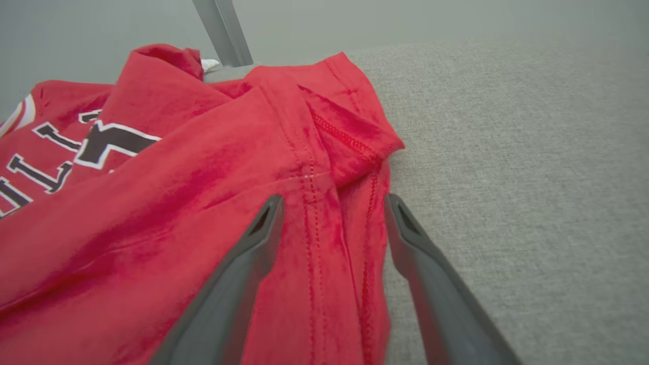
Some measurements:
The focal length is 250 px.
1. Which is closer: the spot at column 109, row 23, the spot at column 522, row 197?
The spot at column 522, row 197
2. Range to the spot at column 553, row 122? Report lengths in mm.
Approx. 156 mm
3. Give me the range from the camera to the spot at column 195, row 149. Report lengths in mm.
Approx. 125 mm
